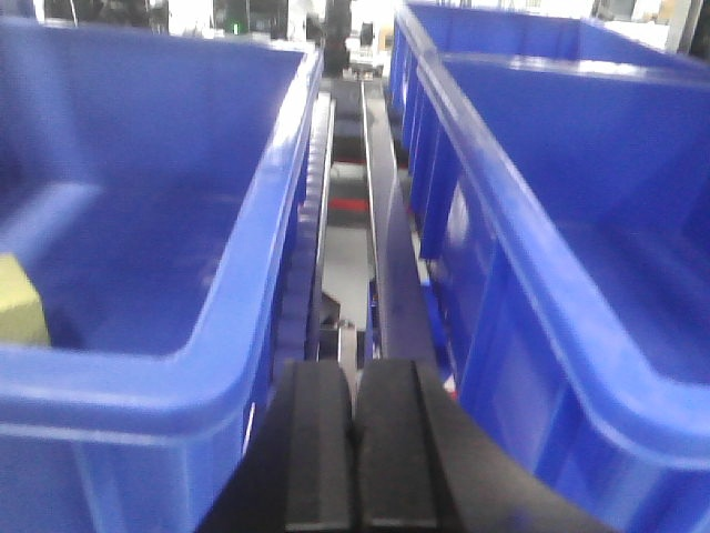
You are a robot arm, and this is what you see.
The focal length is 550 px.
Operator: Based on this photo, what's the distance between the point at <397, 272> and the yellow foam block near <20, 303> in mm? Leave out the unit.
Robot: 290
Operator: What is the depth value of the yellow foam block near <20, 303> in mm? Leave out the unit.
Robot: 319
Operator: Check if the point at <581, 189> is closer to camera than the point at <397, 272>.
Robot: No
